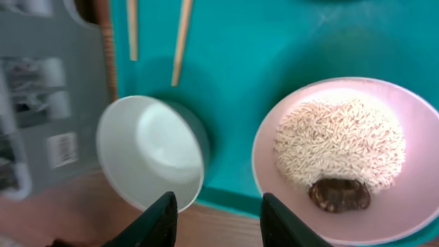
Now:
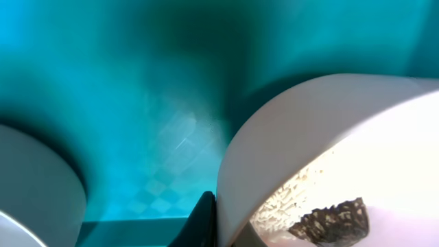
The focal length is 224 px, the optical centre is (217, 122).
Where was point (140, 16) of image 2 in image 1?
[284, 66]
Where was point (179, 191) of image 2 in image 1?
hidden
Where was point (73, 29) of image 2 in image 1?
[248, 67]
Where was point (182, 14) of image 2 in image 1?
[307, 68]
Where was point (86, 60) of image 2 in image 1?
[248, 83]
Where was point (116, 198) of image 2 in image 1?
[228, 171]
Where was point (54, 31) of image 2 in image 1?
[238, 67]
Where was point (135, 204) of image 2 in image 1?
[239, 179]
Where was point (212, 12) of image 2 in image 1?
[324, 69]
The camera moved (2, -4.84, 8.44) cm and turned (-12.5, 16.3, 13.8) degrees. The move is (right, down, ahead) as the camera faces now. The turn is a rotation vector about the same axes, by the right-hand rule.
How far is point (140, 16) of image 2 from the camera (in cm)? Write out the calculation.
Same point in image 1: (284, 66)
Lens distortion: small
With the camera's turn undone = (284, 66) rotated by (12.5, -16.3, -13.8) degrees = (200, 6)
Parallax in x = 200 − 140 = 60 px
Pixels from centre = 200 − 217 = -17 px
Depth = (focal length × move right − pixels from centre × move ahead) / parallax = (224 × 2 − (-17) × 8.44) / 60 = (448 − (-143.48)) / 60 = 591.48 / 60 = 9.9 cm
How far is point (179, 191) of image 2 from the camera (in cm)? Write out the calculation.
Same point in image 1: hidden, so can't triangulate
Estimated depth ≈ 14.8 cm
